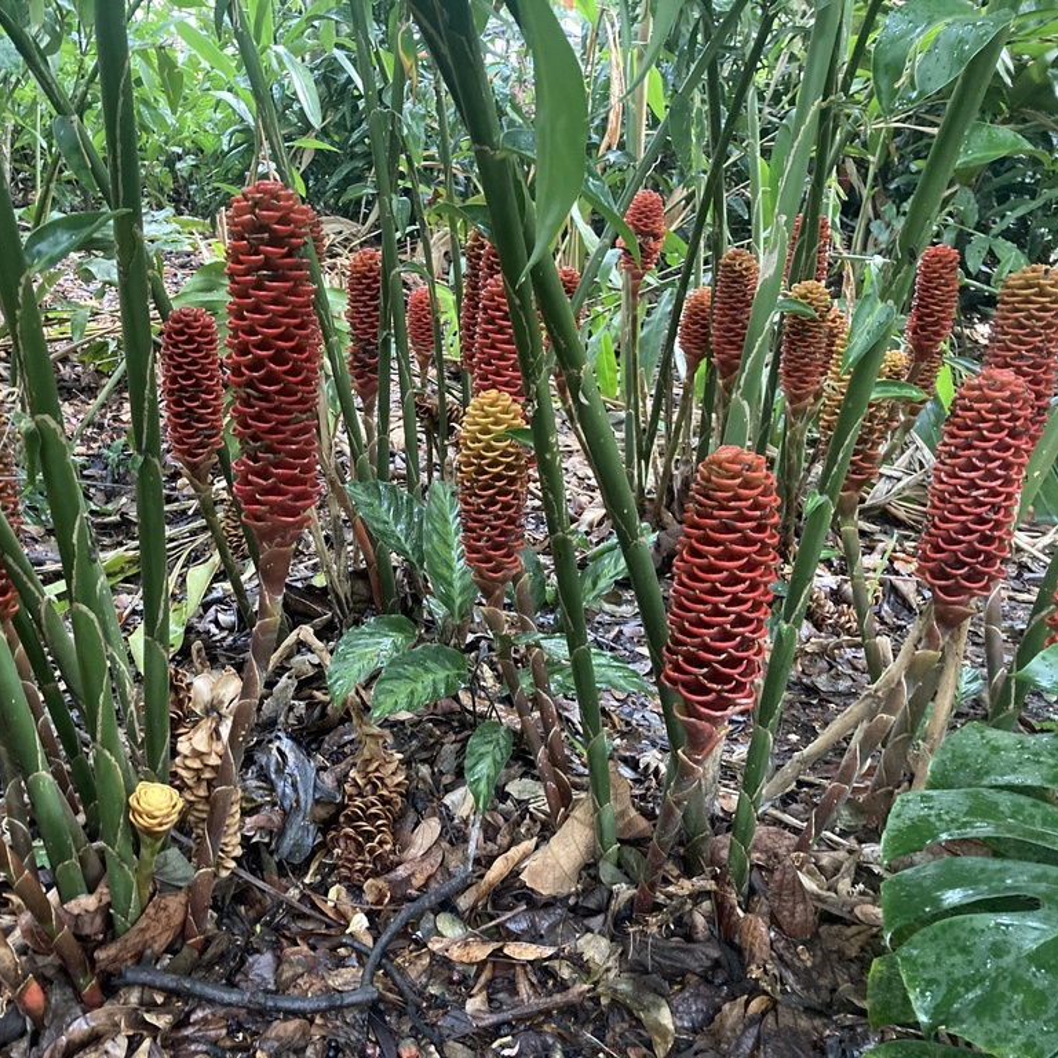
1. camera to the glossy dark green leaf at [447, 553] distance pls
Report lengths in inches. Format: JSON
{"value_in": 40.5}
2. Now find how far the glossy dark green leaf at [447, 553] is from the red ginger cone at [273, 361]. Report lengths in inches. Format: JSON
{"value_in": 12.6}
3. So which is further, the surface at [386, 327] or the red ginger cone at [273, 361]? Format: JSON
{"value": "surface at [386, 327]"}
4. which of the surface at [704, 576] and the surface at [362, 805] does the camera see from farther away
Format: JSON
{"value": "surface at [362, 805]"}
5. Depth of the surface at [245, 347] from the viewer, in inches? Format: JSON
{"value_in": 29.8}
6. Can you measure the surface at [245, 347] to the surface at [362, 805], in inches? Format: JSON
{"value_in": 17.0}
7. Find the real distance, not the image one, between the surface at [704, 576] and the surface at [386, 327]. Report lengths in inches. Format: JSON
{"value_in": 18.7}
